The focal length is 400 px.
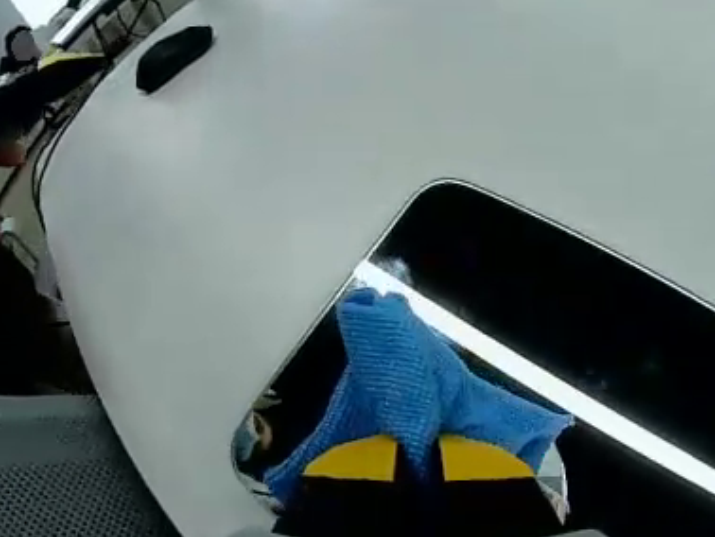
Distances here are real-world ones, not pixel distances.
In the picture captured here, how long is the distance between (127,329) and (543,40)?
311mm

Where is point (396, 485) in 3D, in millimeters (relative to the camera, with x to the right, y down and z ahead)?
(8, 48, 79)

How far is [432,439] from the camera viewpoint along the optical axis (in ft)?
0.311

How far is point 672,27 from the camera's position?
0.569 feet

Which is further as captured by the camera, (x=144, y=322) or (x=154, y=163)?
(x=154, y=163)

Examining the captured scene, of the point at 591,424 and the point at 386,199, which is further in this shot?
the point at 386,199

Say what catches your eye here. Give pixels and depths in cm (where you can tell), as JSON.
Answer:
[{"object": "white table", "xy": [564, 65], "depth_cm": 18.5}, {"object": "dark rectangular mirror", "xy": [602, 348]}, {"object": "blue cleaning cloth", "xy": [403, 377], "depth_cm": 10.0}]

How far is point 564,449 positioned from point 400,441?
6.1cm

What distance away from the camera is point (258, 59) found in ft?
0.979

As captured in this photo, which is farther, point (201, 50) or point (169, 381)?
point (201, 50)

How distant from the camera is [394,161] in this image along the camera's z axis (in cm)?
19.1

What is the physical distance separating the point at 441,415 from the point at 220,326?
123mm

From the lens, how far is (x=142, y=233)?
242mm

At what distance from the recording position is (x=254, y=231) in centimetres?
20.3

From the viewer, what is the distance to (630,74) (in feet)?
0.550

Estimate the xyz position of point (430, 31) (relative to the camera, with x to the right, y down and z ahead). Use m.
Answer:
(0.047, -0.165, 0.237)

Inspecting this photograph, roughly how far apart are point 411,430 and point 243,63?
325mm

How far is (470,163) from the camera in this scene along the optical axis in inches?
6.92
